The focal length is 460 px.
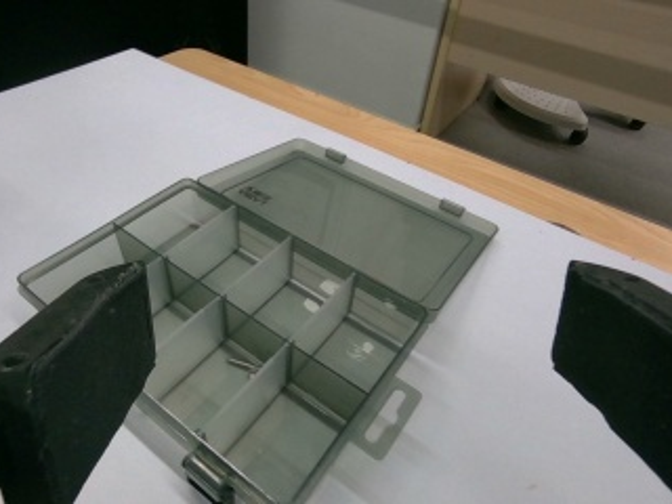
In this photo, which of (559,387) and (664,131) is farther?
(664,131)

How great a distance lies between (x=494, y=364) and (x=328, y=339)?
102 millimetres

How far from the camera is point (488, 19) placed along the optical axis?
47.59 inches

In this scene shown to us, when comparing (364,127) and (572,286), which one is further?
(364,127)

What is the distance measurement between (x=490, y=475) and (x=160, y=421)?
0.166 m

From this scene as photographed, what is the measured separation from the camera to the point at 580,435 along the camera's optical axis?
25.4cm

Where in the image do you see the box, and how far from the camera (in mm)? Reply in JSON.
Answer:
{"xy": [248, 316], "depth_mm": 238}

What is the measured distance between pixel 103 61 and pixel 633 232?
593 millimetres

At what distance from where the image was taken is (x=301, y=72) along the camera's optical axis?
1574 millimetres

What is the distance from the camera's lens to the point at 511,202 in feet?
1.411

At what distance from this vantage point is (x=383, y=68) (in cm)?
140.8

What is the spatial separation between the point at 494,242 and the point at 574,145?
154.2 centimetres

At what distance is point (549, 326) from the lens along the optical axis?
0.306 meters

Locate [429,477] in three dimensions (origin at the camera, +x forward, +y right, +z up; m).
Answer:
(0.229, 0.046, -0.113)

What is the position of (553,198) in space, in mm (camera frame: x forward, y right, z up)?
(442, 206, 51)

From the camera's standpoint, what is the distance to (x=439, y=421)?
251mm

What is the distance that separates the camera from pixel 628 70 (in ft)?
3.596

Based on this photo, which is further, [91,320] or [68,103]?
[68,103]
